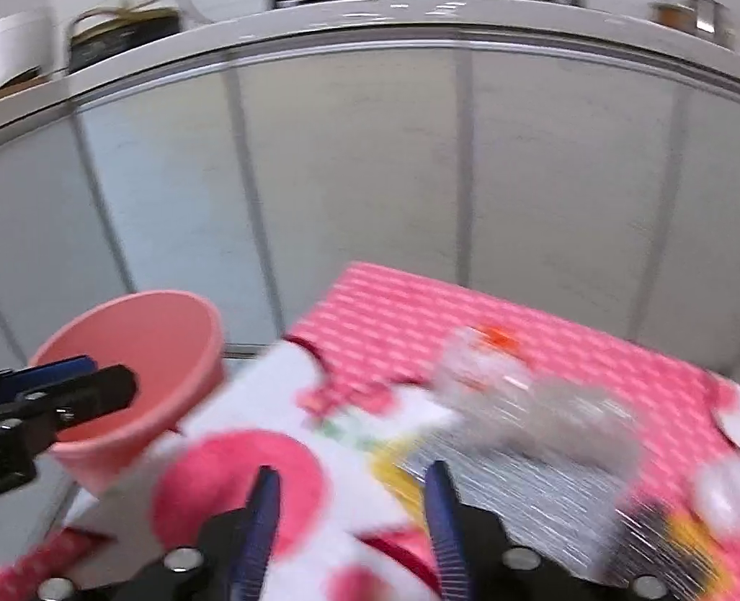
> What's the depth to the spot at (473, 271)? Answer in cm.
84.8 centimetres.
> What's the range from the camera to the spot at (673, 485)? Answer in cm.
Approximately 21.9 centimetres.
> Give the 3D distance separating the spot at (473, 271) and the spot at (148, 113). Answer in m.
Estimated: 0.714 metres.
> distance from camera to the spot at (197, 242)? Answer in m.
Somewhere near 0.898 metres.
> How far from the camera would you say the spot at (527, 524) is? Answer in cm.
The spot at (527, 524) sits about 18.8 centimetres away.
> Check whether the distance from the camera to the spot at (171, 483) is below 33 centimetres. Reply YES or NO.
YES
